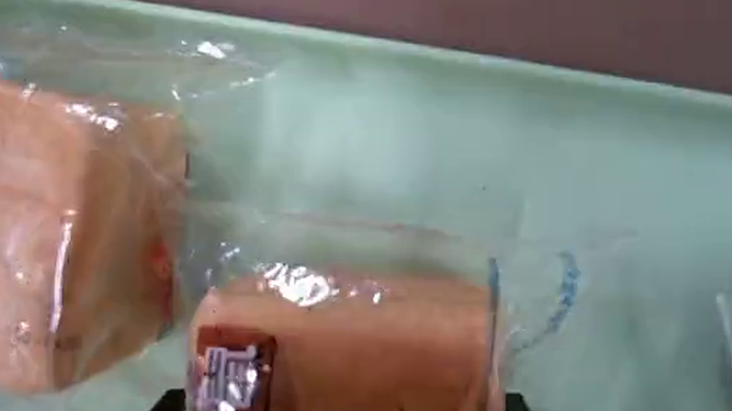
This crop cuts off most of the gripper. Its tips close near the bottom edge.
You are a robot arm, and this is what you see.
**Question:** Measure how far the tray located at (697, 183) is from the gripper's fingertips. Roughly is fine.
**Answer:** ~11 cm

